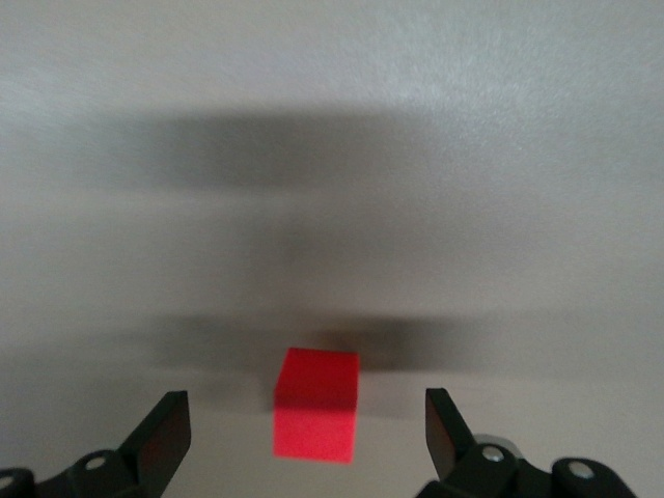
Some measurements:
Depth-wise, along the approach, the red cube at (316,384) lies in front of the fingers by 8 mm.
